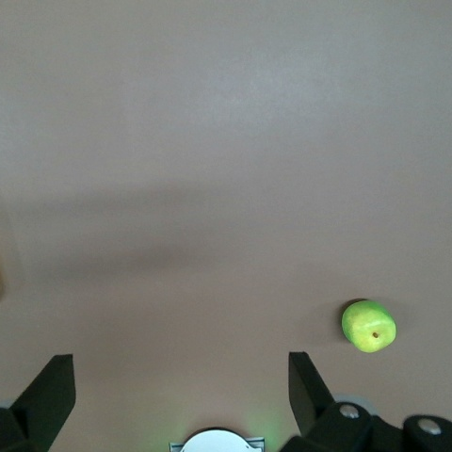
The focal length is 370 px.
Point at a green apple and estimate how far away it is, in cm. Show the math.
Position in the image: (367, 324)
Edges: (351, 342), (385, 309)
Apparent size = sqrt((385 - 351)^2 + (342 - 309)^2) = 47 px
True size: about 7.6 cm
Distance from the camera = focal length * true size / apparent size = 370 * 7.6 / 47 = 59.8 cm
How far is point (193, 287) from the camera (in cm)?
63.3
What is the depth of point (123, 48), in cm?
53.8
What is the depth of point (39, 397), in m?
0.117
